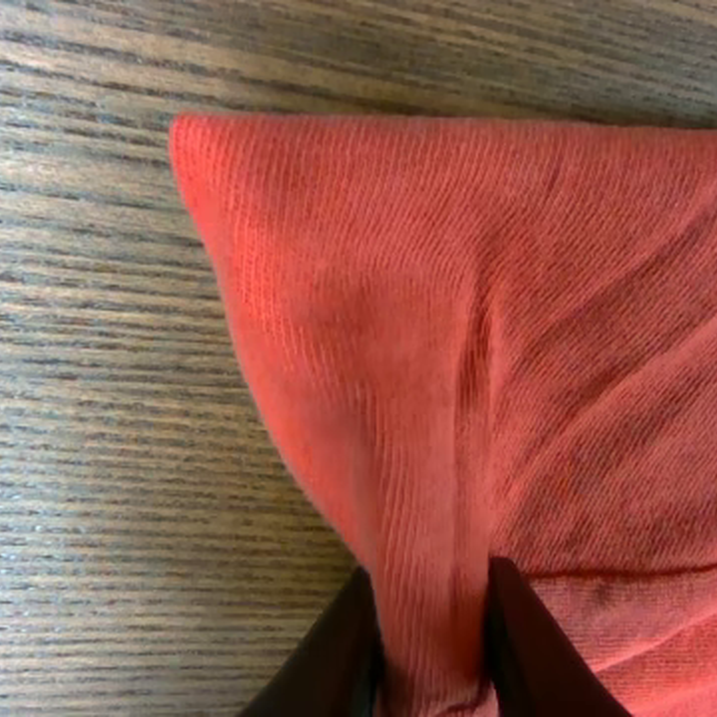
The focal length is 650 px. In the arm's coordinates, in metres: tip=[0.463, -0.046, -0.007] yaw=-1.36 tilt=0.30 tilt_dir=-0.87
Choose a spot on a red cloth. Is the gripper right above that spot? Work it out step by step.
Red cloth: at (664, 361)
Going straight down, the gripper lands at: (434, 589)
Gap right in the picture ≈ 0.033 m
Gap up in the picture ≈ 0.034 m
Picture right, in the arm's axes = (cos(yaw), sin(yaw)) = (cos(-1.36), sin(-1.36)) = (0.209, -0.978)
Picture up, in the arm's axes = (-sin(yaw), cos(yaw)) = (0.978, 0.209)
Move = gap right × picture right + gap up × picture up = 0.033 × (0.209, -0.978) + 0.034 × (0.978, 0.209) = (0.040, -0.025) m
New position = tip + move = (0.463, -0.046) + (0.040, -0.025) = (0.503, -0.071) m
Distance to move = √(0.040² + (-0.025)²) = 0.047 m
Lined up (within 0.02 m)? 0.047 ≥ 0.02, so no
